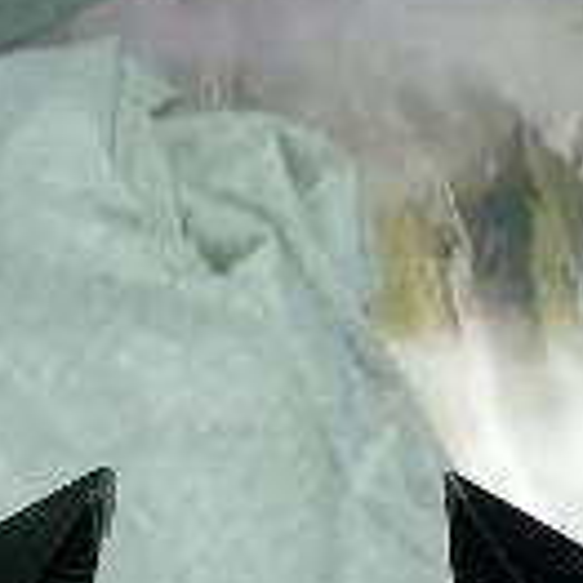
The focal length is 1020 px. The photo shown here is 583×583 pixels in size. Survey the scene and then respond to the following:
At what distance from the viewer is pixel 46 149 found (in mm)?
550

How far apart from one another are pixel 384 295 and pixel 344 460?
88 millimetres

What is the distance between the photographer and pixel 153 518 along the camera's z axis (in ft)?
1.53

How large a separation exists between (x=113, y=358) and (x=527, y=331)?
0.656 feet

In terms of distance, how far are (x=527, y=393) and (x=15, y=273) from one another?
0.872 feet

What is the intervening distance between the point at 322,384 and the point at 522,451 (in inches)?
3.82

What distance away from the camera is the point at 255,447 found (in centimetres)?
47.1

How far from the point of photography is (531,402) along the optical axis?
0.47m

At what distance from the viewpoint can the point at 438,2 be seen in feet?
1.85

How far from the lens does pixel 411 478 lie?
1.526 ft

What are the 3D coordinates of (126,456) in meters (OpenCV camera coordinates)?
(-0.079, 0.079, 0.484)

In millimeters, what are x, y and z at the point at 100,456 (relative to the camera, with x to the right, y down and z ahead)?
(-93, 80, 488)

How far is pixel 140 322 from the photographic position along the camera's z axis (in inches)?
19.88

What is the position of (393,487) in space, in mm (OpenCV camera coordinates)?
(47, 90, 463)

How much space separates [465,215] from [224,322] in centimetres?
13.1

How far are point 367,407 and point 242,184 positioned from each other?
0.449 feet

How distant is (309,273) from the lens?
0.51 meters

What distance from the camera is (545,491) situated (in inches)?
17.68
